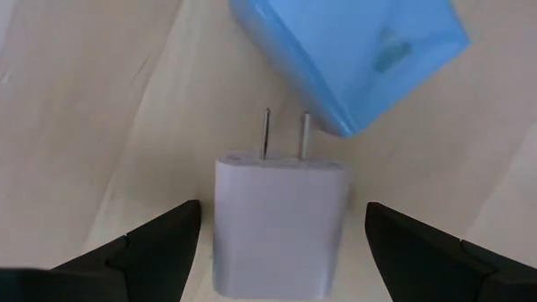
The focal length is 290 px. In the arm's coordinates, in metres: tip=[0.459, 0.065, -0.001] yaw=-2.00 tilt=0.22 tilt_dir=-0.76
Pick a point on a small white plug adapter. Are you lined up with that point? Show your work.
Small white plug adapter: pixel (278, 226)
Where the gripper would land: (281, 213)
Offset right in the picture: about -0.004 m
Offset up in the picture: about 0.001 m
Picture right, in the arm's axes = (cos(yaw), sin(yaw)) = (cos(-2.00), sin(-2.00)) = (-0.416, -0.909)
Picture up, in the arm's axes = (-sin(yaw), cos(yaw)) = (0.909, -0.416)
Move = offset right * picture right + offset up * picture up = -0.004 * (-0.416, -0.909) + 0.001 * (0.909, -0.416) = (0.003, 0.003) m
New position = tip + move = (0.459, 0.065) + (0.003, 0.003) = (0.462, 0.068) m
Length of the move = sqrt(0.003^2 + 0.003^2) = 0.004 m
Lined up (within 0.02 m)? 0.004 < 0.02, so yes
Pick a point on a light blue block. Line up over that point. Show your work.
Light blue block: pixel (350, 53)
Where the gripper would land: (281, 213)
Offset right in the picture: about 0.013 m
Offset up in the picture: about 0.052 m
Picture right, in the arm's axes = (cos(yaw), sin(yaw)) = (cos(-2.00), sin(-2.00)) = (-0.416, -0.909)
Picture up, in the arm's axes = (-sin(yaw), cos(yaw)) = (0.909, -0.416)
Move = offset right * picture right + offset up * picture up = 0.013 * (-0.416, -0.909) + 0.052 * (0.909, -0.416) = (0.042, -0.033) m
New position = tip + move = (0.459, 0.065) + (0.042, -0.033) = (0.501, 0.032) m
Length of the move = sqrt(0.042^2 + (-0.033)^2) = 0.053 m
Lined up before moving (within 0.02 m)? 0.053 >= 0.02, so no
